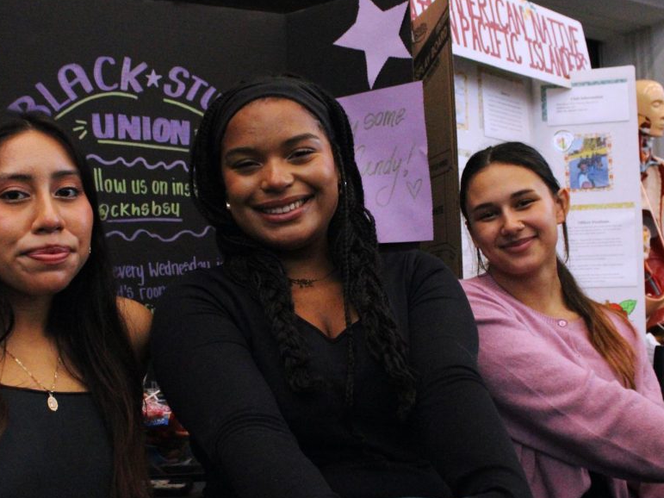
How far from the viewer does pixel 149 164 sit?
2323 millimetres

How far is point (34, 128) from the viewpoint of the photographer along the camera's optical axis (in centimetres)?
137

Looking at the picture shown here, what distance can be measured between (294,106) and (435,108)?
88cm

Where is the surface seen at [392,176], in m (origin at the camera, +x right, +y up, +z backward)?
(0.17, 0.21, -2.22)

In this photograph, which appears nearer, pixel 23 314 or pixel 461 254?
pixel 23 314

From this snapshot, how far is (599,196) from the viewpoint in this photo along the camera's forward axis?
309 centimetres

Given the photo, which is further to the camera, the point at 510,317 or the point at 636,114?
the point at 636,114

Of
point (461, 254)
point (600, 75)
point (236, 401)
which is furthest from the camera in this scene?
point (600, 75)

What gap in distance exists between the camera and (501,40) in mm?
2815

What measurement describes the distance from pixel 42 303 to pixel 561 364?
104 centimetres

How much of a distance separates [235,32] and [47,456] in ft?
5.41

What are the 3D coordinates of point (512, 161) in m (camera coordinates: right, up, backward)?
(0.43, 0.21, -1.85)

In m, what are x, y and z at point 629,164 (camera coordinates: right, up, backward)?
(1.16, 0.33, -3.07)

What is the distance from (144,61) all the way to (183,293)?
3.97 ft

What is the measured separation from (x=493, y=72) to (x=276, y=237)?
1.75m

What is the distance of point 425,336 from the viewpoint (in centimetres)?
136

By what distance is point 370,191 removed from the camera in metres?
2.24

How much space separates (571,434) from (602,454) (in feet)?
0.23

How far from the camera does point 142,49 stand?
7.64ft

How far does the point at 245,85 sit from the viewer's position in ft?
4.93

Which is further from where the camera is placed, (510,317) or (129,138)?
(129,138)

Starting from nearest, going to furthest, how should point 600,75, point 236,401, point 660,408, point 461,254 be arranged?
1. point 236,401
2. point 660,408
3. point 461,254
4. point 600,75

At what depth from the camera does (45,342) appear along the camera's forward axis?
137 cm
